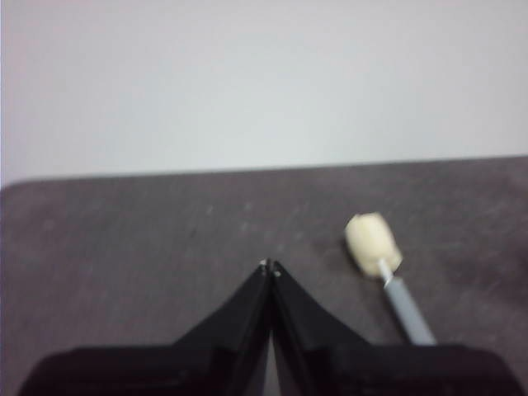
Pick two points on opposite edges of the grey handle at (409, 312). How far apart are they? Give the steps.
True size ≈ 2.2 cm
Endpoints: (399, 318), (418, 308)
Size in the image = sqrt((418 - 399)^2 + (318 - 308)^2) = 21 px
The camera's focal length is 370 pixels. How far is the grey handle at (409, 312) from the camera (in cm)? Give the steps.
Distance from the camera = focal length * true size / size in the image = 370 * 2.2 / 21 = 38.8 cm
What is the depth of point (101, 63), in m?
0.67
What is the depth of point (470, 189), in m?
0.73
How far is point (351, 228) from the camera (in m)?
0.48
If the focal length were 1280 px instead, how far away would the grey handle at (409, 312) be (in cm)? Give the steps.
Distance from the camera = focal length * true size / size in the image = 1280 * 2.2 / 21 = 134.1 cm
